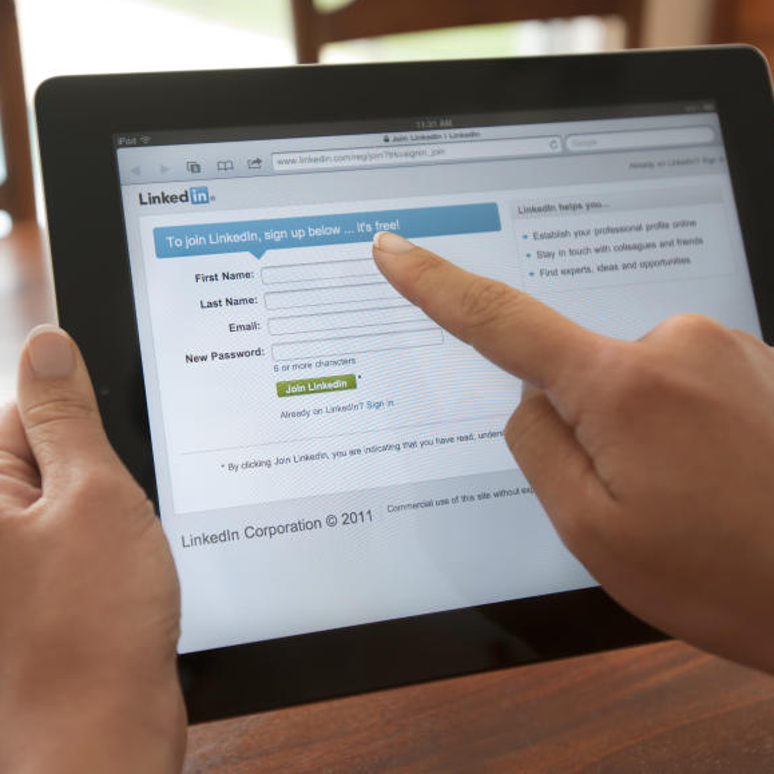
Need the farther of the surface at (767,595) and the surface at (444,503) from the camera. Use a full sentence.
As for the surface at (767,595) and the surface at (444,503), the farther away is the surface at (444,503).
Estimate how far from the lens the surface at (356,183) is. Use a full sentence.
From the look of it, the surface at (356,183) is 419 mm from the camera.
need distance the surface at (356,183) to the ipad near (352,373)
Use a full sentence.
The distance separating the surface at (356,183) and the ipad near (352,373) is roughly 63 mm.
I'd like the distance from the camera to the ipad. Use a full sentence.
Seen from the camera, the ipad lies at a depth of 404 mm.
